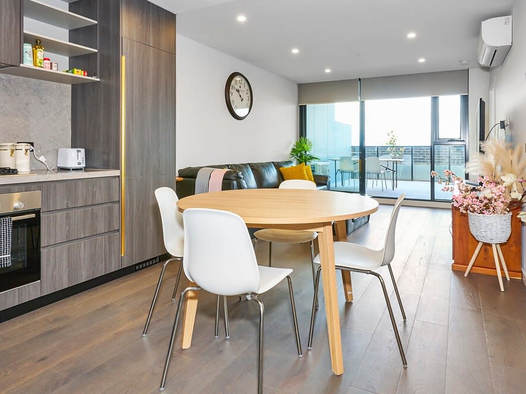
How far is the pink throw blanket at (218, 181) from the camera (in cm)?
382.0
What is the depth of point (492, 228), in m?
2.809
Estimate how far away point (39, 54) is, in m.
2.764
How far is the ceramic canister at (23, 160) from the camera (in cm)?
263.7
